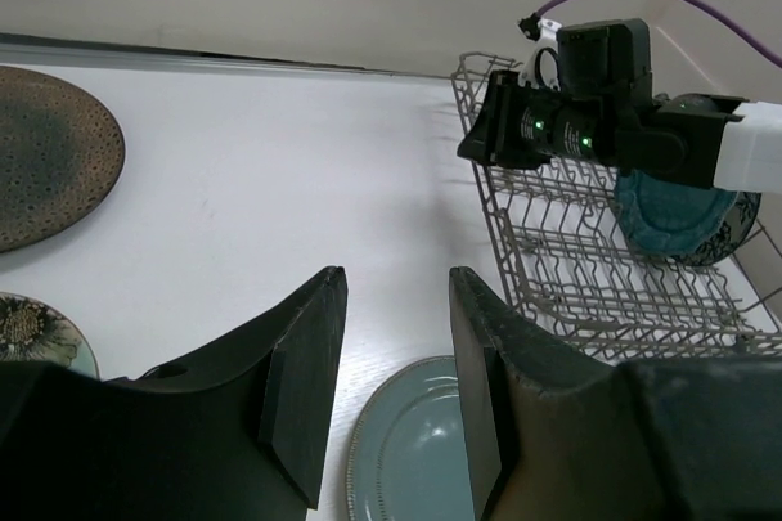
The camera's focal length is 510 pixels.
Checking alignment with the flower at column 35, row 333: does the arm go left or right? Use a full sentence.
The side of the gripper that the flower at column 35, row 333 is on is the left.
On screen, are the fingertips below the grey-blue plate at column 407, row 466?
No.
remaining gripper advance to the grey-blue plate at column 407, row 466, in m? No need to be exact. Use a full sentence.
Counting only the direction the gripper points, the grey-blue plate at column 407, row 466 is ahead of the jaw tips by 0.02 meters.
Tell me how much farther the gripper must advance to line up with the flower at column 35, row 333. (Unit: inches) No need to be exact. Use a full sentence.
Only counting the approach direction, the flower at column 35, row 333 is forward of the fingertip plane by 4 inches.
